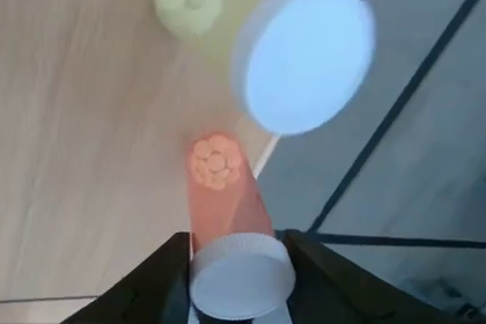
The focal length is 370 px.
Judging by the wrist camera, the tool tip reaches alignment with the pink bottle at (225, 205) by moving up.
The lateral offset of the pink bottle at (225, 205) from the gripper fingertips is 0.1 inches to the left.
